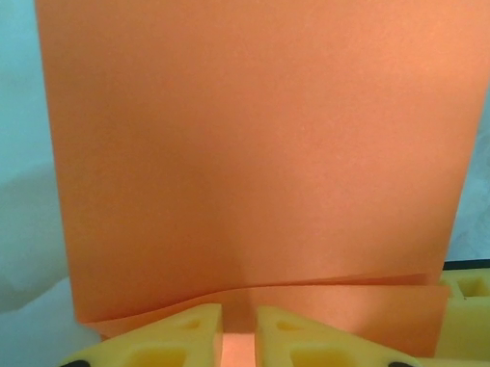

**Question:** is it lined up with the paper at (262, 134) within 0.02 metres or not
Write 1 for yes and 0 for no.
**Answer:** 0

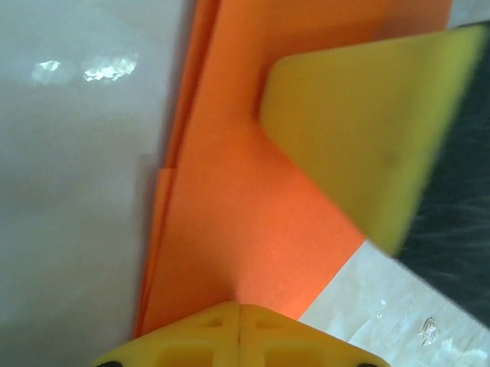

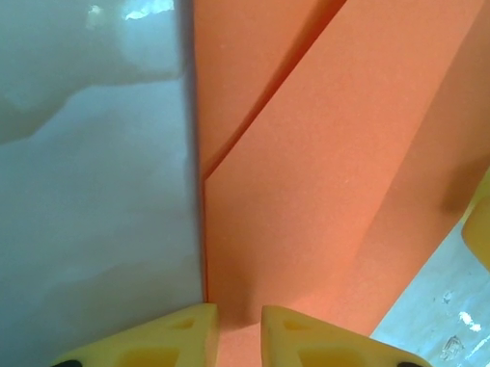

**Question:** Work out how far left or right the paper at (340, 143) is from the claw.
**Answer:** 0.024 metres to the right

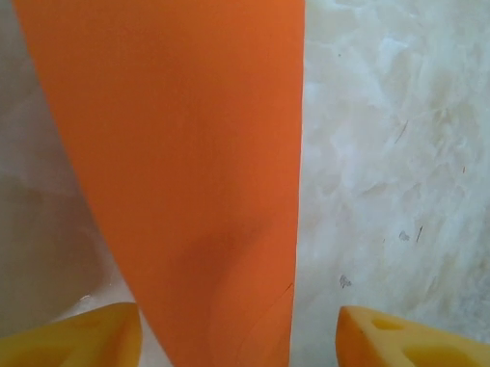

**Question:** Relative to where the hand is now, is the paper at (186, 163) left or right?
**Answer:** Left

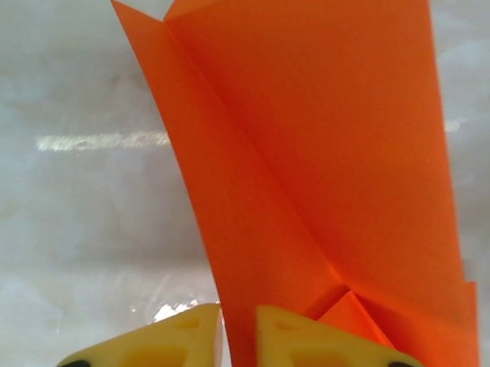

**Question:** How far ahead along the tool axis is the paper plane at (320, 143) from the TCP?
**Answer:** 0.035 metres

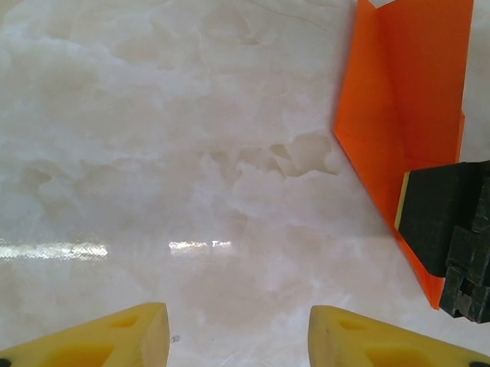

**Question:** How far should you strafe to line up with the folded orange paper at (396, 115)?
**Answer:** 0.104 metres to the right

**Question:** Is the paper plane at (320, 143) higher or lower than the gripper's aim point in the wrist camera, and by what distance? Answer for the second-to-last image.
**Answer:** 0.034 metres up

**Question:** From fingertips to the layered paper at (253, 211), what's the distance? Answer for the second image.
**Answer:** 0.028 metres

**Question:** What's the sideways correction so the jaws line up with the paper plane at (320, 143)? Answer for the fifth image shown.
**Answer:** 0.023 metres to the right

